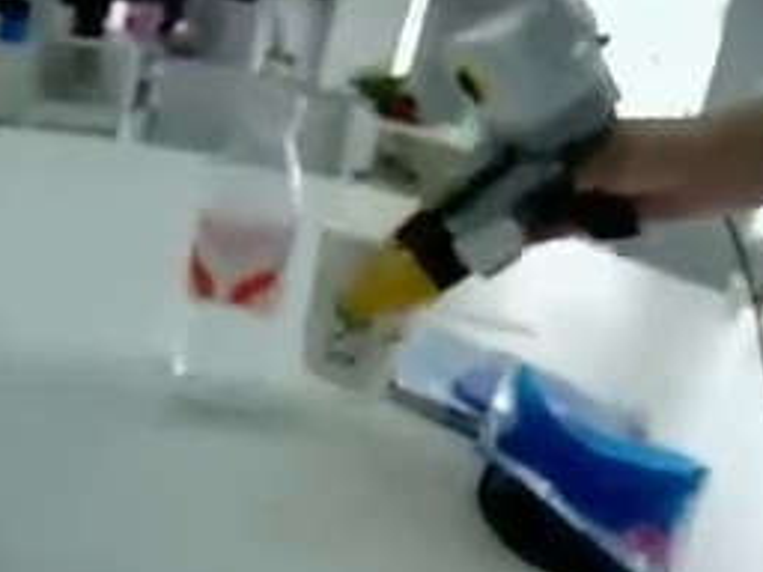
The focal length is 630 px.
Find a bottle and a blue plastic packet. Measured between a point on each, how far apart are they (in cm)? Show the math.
Bottle: at (239, 314), depth ≈ 33.3 cm
Blue plastic packet: at (624, 487), depth ≈ 30.5 cm
Difference across the image ≈ 22.6 cm
Depth difference = 33.3 − 30.5 = 2.8 cm
Distance = √(difference across the image² + depth difference²) = √(22.6² + 2.8²) = 22.8 cm
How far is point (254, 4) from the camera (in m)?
2.380
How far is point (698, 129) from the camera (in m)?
0.270
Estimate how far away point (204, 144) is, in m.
1.364
